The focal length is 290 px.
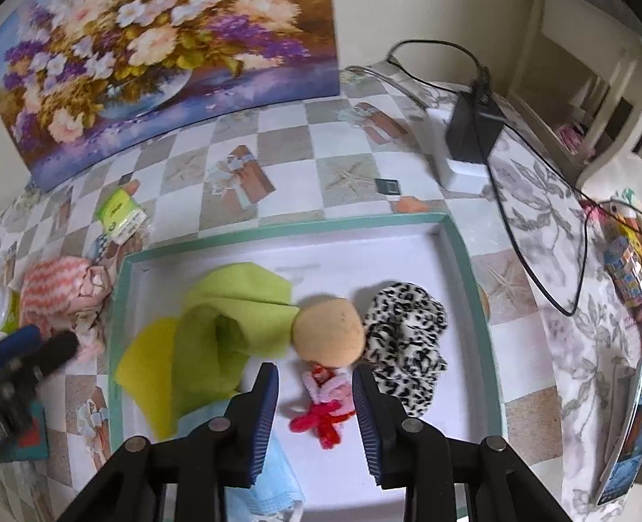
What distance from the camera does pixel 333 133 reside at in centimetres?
31.3

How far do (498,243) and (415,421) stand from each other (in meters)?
0.230

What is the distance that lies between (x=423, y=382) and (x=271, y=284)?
13.1 cm

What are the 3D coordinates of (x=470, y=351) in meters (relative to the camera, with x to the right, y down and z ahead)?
(0.115, 0.066, 0.189)

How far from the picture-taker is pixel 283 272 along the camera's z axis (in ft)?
0.760

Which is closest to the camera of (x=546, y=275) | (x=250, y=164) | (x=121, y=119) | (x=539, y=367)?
(x=539, y=367)

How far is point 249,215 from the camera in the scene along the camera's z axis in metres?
0.264

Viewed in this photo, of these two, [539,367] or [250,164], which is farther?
[250,164]

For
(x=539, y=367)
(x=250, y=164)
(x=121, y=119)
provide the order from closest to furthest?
(x=539, y=367) < (x=250, y=164) < (x=121, y=119)

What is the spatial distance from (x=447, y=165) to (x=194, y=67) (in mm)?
343

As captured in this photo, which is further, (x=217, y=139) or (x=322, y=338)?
(x=217, y=139)

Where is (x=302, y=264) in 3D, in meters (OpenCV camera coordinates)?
(-0.015, 0.003, 0.234)

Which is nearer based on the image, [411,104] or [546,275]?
[546,275]

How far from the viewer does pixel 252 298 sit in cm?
20.6

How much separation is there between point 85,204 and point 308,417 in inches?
16.62

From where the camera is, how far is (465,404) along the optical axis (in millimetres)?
175

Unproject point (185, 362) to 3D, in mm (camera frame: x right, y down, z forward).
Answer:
(-83, 60, 151)

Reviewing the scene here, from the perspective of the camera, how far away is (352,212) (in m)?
0.258

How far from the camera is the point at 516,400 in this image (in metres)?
0.173

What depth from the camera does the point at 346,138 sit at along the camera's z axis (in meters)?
0.307

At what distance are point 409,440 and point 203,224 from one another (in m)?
0.259

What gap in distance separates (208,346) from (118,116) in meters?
0.397

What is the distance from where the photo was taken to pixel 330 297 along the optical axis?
0.220 m
